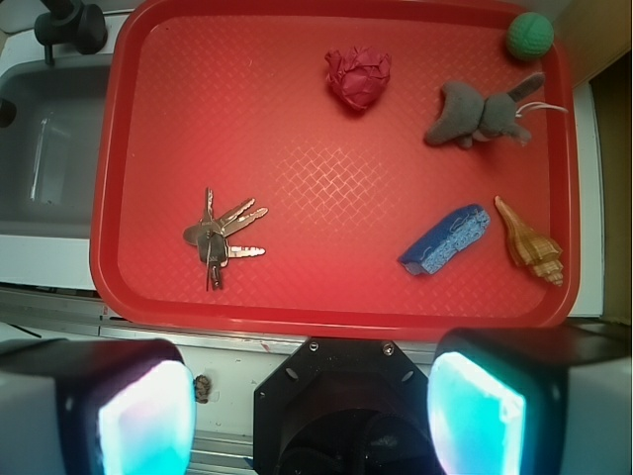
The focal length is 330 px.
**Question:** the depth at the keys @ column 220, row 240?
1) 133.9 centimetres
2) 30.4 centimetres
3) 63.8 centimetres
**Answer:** 2

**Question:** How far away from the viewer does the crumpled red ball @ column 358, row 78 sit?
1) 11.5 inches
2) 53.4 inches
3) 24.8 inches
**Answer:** 1

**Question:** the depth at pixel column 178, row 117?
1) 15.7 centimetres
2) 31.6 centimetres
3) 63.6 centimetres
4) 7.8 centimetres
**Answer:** 2

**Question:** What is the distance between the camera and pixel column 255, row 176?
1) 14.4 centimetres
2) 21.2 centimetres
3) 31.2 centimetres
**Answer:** 3

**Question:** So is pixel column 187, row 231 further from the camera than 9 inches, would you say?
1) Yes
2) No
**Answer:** 1

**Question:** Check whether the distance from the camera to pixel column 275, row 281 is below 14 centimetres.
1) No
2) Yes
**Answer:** 1

